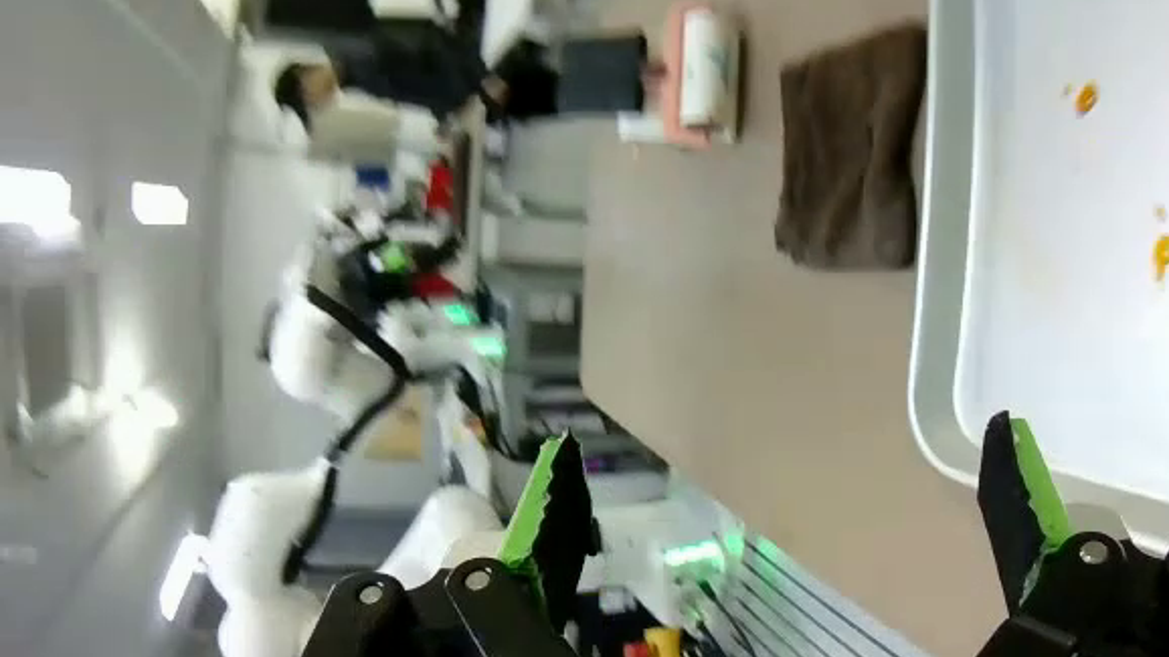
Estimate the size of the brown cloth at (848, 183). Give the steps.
Real span ≈ 16.4 cm
Opposite edges: (845, 267), (854, 42)
Apparent span = √((854 − 845)² + (267 − 42)²) = 225 px
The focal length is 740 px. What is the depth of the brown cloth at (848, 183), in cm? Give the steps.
Distance = focal length × real span / apparent span = 740 × 16.4 / 225 = 53.9 cm
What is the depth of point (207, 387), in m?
4.837
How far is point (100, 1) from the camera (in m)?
2.664
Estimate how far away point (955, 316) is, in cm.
40.9
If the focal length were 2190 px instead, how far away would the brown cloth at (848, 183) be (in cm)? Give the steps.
Distance = focal length × real span / apparent span = 2190 × 16.4 / 225 = 159.6 cm
